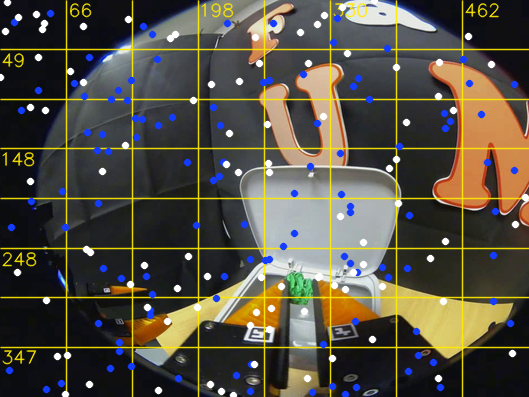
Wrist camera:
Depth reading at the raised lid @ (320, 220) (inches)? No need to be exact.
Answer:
Roughly 8 inches.
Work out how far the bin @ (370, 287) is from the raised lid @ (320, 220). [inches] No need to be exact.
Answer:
Roughly 6 inches.
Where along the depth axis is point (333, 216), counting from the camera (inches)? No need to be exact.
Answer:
Roughly 8 inches.
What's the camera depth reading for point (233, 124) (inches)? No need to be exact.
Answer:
Roughly 23 inches.
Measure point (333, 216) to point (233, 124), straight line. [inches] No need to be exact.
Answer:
Roughly 22 inches.
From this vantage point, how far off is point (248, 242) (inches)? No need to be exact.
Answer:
Roughly 29 inches.
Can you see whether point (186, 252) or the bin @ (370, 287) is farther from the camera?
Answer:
Point (186, 252).
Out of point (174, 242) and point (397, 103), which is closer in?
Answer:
Point (397, 103).
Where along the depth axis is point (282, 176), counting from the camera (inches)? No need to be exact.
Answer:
Roughly 8 inches.
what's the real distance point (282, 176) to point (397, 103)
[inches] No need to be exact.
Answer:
Roughly 10 inches.
